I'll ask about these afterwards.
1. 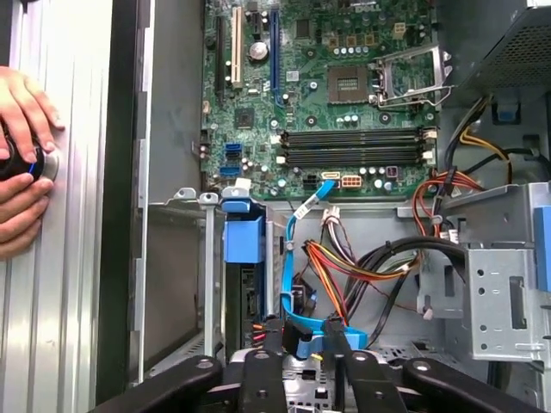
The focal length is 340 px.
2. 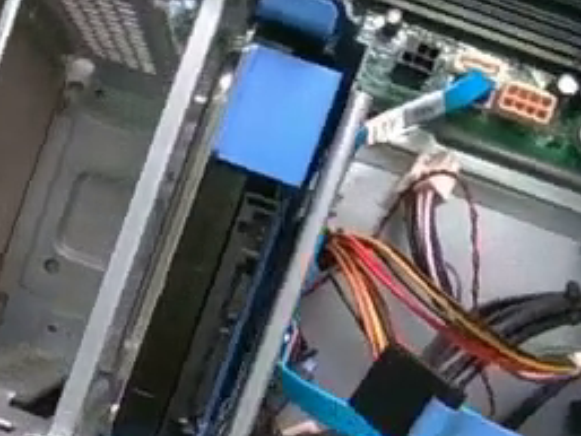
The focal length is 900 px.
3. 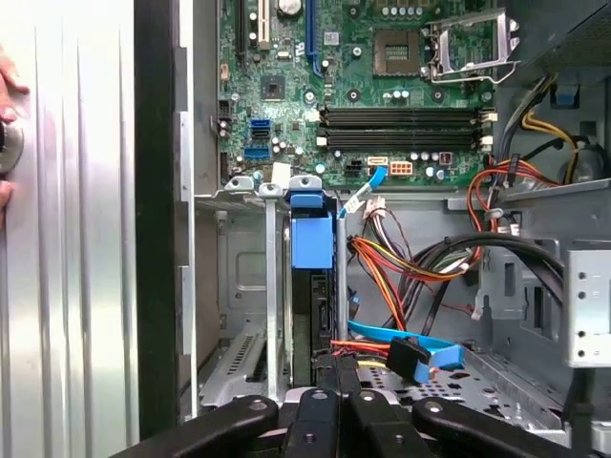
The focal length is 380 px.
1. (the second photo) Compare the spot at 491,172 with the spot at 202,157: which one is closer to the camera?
the spot at 202,157
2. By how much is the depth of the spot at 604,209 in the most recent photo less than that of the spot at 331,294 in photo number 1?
2.9 inches
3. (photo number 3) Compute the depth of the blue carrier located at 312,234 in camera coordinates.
7.8 inches
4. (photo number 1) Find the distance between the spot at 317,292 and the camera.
14.0 inches
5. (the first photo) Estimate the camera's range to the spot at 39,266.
16.0 inches
